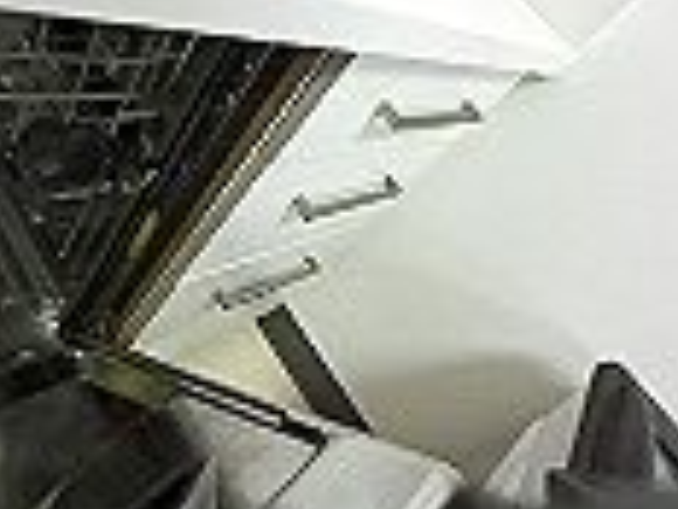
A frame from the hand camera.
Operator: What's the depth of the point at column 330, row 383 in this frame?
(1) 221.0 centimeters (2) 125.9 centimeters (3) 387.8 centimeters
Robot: (2) 125.9 centimeters
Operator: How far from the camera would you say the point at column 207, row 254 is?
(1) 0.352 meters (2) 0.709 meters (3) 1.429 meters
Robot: (2) 0.709 meters
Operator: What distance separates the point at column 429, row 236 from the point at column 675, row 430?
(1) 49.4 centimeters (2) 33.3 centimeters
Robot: (1) 49.4 centimeters
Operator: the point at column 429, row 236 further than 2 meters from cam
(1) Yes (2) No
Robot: (2) No
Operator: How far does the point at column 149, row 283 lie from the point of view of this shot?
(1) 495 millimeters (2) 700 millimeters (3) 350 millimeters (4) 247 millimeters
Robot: (2) 700 millimeters
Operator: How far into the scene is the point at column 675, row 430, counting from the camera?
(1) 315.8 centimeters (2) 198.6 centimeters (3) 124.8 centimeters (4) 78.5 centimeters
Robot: (4) 78.5 centimeters
